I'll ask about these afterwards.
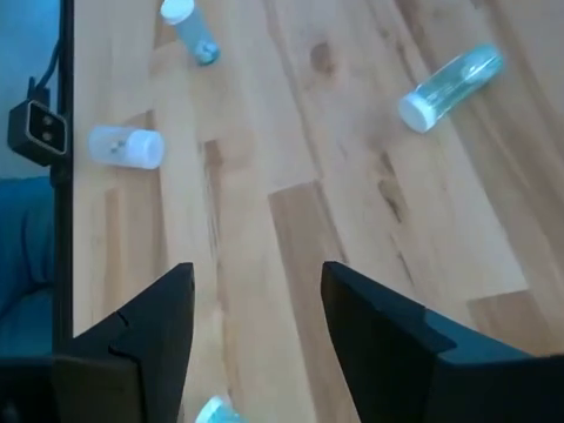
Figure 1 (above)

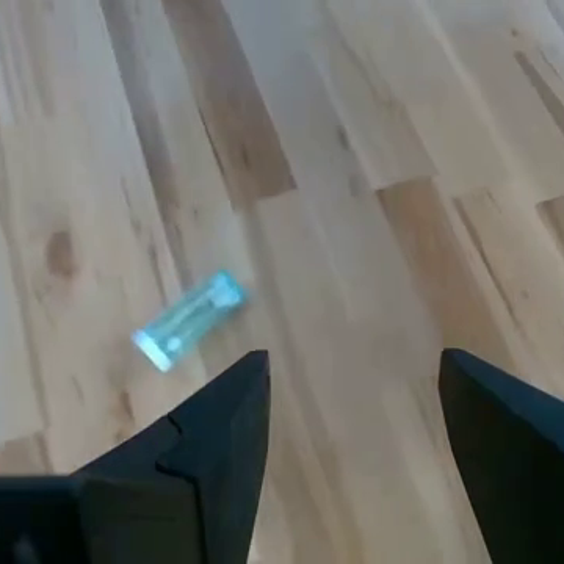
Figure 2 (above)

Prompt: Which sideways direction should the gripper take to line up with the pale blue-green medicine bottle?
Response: Left

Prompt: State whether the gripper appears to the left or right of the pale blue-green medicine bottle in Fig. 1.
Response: Left

